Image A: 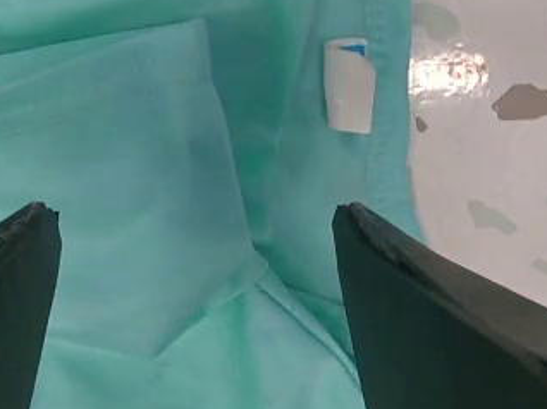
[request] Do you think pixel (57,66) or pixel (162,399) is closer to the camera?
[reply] Pixel (57,66) and pixel (162,399) differ in depth, and the closer of them is pixel (57,66).
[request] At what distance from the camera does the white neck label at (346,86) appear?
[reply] Seen from the camera, the white neck label at (346,86) lies at a depth of 20.6 cm.
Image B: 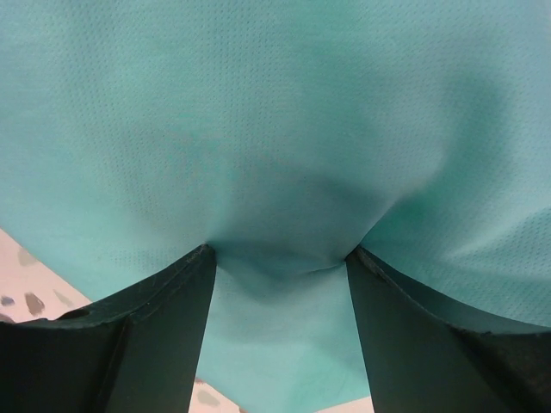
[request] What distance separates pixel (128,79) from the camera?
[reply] The estimated depth of pixel (128,79) from the camera is 11.5 cm.
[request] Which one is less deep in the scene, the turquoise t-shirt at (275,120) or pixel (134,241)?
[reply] Of the turquoise t-shirt at (275,120) and pixel (134,241), the shallower in depth is the turquoise t-shirt at (275,120).
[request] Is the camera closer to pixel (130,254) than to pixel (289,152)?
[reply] No.
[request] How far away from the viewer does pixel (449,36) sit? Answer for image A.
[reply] Pixel (449,36) lies at roughly 20.1 cm from the camera.
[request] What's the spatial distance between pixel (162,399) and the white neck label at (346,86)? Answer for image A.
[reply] The estimated distance from the white neck label at (346,86) to pixel (162,399) is 12.7 cm.
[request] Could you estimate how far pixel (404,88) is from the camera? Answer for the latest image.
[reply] The camera is separated from pixel (404,88) by 10.1 cm.
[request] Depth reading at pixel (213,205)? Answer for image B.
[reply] The camera is separated from pixel (213,205) by 13.7 cm.
